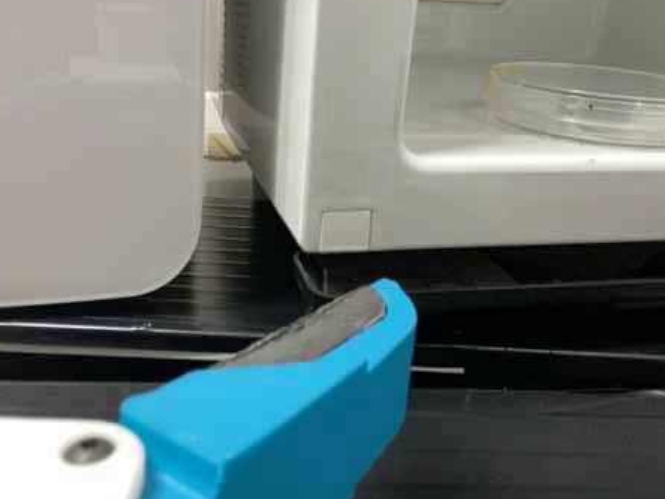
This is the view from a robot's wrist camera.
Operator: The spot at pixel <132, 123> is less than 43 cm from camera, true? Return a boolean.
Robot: true
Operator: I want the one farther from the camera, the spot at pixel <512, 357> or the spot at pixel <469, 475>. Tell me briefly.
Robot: I'd go with the spot at pixel <512, 357>.
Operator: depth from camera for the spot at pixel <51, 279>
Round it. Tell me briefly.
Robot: The camera is 23 cm from the spot at pixel <51, 279>.
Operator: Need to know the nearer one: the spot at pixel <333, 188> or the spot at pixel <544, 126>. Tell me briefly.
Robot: It looks like the spot at pixel <333, 188> is nearer.
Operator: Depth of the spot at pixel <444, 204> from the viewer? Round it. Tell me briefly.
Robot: 25 cm.
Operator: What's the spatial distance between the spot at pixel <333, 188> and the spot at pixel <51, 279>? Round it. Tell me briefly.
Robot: Approximately 10 cm.
